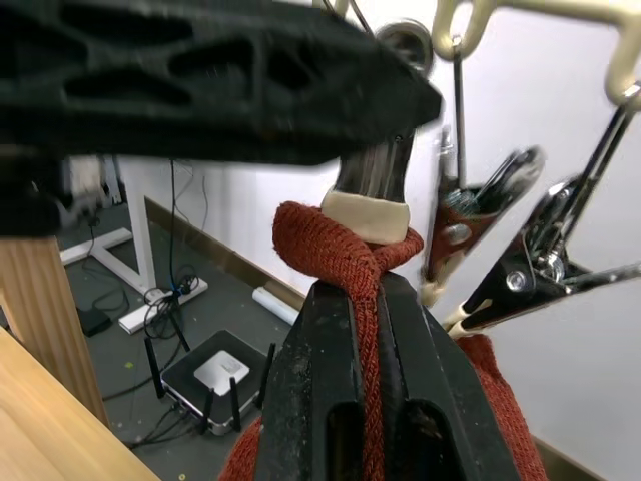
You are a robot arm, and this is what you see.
hey which is further back, pixel column 167, row 421 or pixel column 405, row 307
pixel column 167, row 421
Depth reading at pixel column 382, row 419? No need to be exact.
6 centimeters
Compute the depth of pixel column 332, row 318 in camera coordinates. No need to be exact.
7 centimeters
Which one is less deep in the scene, pixel column 132, row 272 or pixel column 316, row 253?
pixel column 316, row 253
what is distance of pixel column 402, row 289 to the camera
No need to be exact.
8 centimeters
